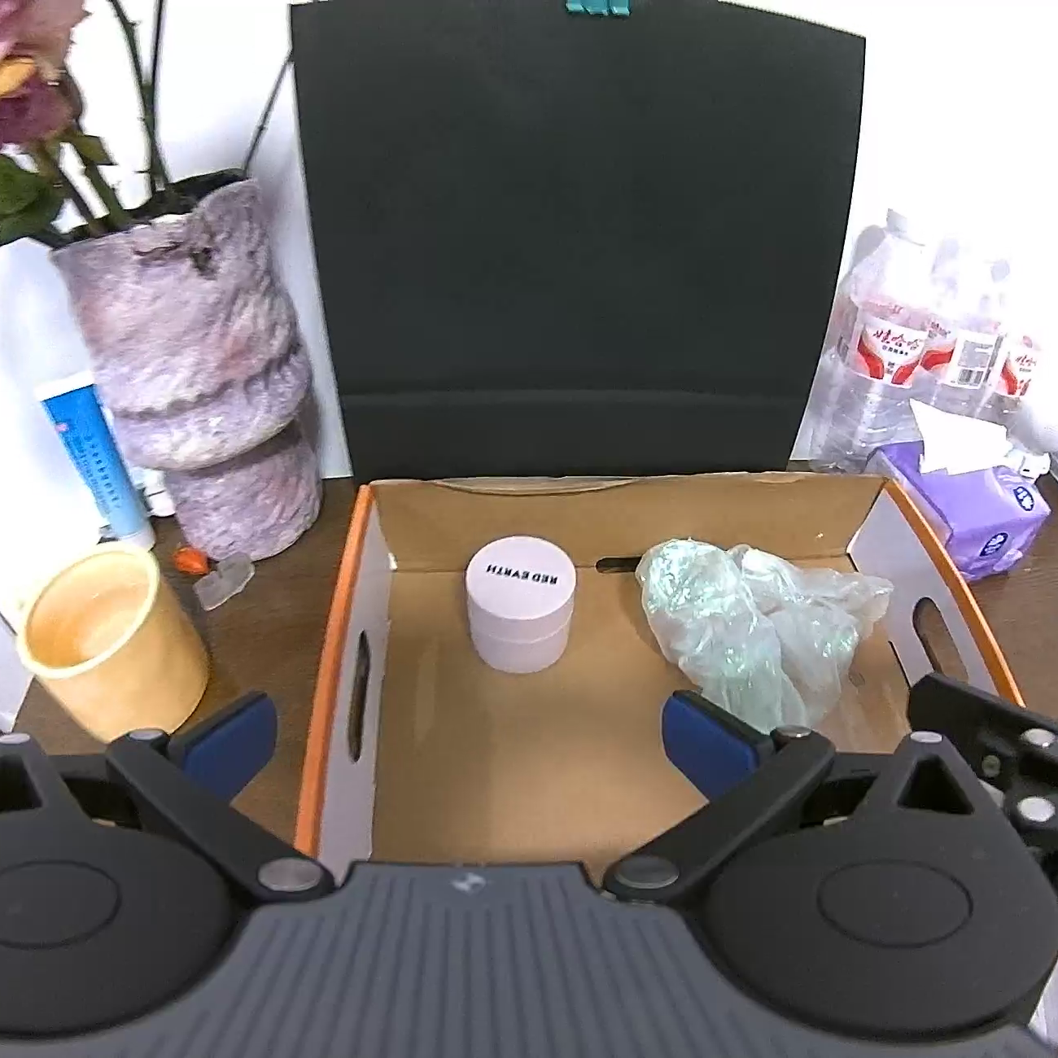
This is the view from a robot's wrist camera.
A graduated filter darkens the photo progressively toward its top edge. Which of the pale pink jar or the white-and-blue tube gets darkened more?
The white-and-blue tube.
To make space for a caption beside the white-and-blue tube, away from the pale pink jar, should the image be padded on the left or right edge?
Left.
A gripper sweeps horizontally across the image from the right edge to the left edge. Which does it pass first, the white-and-blue tube or the pale pink jar?
The pale pink jar.
If you spun the picture half a turn, which of the white-and-blue tube or the pale pink jar would sit lower in the frame?
The white-and-blue tube.
